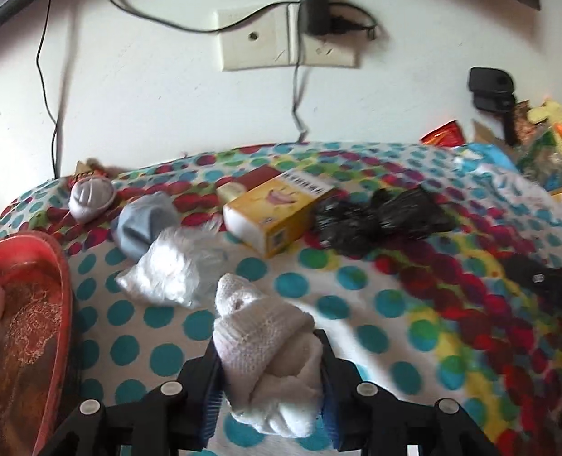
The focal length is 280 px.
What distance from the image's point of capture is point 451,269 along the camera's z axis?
20.8 cm

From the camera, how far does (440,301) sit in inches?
7.22

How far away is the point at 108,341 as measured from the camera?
163 mm

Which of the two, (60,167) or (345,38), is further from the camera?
(60,167)

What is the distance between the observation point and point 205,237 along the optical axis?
0.553 ft

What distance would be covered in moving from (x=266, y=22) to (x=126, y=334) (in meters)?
0.357

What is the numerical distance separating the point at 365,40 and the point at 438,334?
35.4 centimetres

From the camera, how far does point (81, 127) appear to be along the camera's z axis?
31.1 cm

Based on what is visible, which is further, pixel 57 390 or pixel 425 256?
pixel 425 256

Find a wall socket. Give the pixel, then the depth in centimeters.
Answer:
(287, 40), 28.9 centimeters

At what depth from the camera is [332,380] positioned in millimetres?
77

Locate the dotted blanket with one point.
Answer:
(363, 294)

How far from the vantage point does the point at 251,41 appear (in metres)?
0.286

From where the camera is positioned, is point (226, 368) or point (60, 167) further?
point (60, 167)

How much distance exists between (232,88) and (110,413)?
36.2 centimetres

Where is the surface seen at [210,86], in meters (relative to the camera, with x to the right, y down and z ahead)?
(-0.088, -0.187, 0.322)

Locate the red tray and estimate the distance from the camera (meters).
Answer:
(56, 294), 0.192 meters

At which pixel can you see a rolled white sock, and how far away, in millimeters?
(269, 356), 88 millimeters

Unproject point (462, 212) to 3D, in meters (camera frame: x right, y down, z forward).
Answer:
(0.204, -0.024, 0.267)

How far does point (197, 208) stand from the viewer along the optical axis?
0.279 meters

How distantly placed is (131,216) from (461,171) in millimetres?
413
